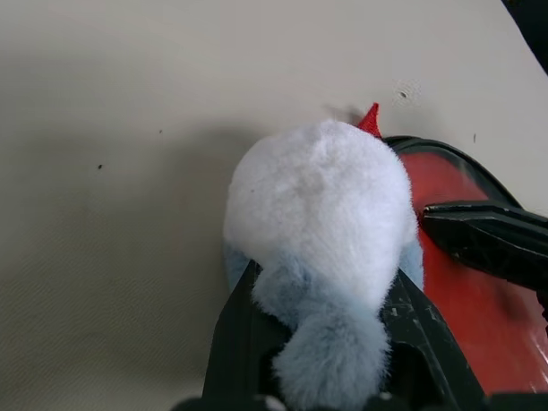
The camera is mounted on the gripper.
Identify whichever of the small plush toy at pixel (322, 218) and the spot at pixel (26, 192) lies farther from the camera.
spot at pixel (26, 192)
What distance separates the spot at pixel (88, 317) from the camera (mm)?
96
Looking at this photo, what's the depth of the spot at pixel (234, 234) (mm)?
80
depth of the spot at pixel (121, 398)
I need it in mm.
91
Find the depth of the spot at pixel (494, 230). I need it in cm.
14.9
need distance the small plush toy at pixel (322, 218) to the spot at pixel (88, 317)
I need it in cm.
7.3
